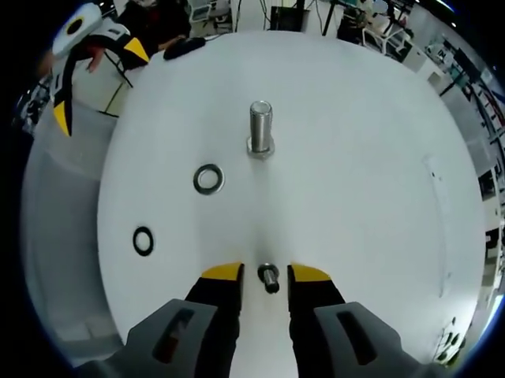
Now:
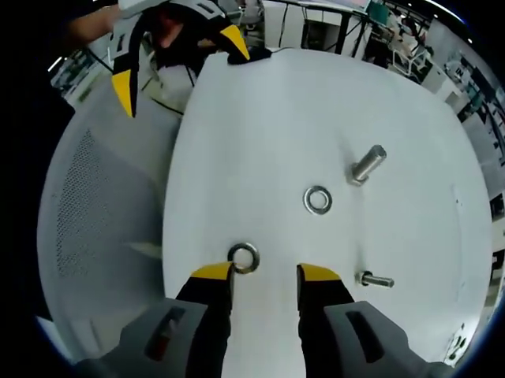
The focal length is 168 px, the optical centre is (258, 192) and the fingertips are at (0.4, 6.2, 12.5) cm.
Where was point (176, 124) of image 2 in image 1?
[112, 127]
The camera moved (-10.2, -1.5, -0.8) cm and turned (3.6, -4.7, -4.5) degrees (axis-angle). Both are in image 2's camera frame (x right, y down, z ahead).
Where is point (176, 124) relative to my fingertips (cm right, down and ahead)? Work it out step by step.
Match in image 1: (112, 127)
Lens distortion: too large to triangulate
Depth ≈ 25.2 cm
Right of the camera ≈ -14.4 cm
Down from the camera ≈ -11.9 cm
Offset = (right, down, depth) − fingertips = (-14.4, -11.9, 25.2) − (0.4, 6.2, 12.5) = (-14.8, -18.1, 12.7) cm
Between the fingers? no
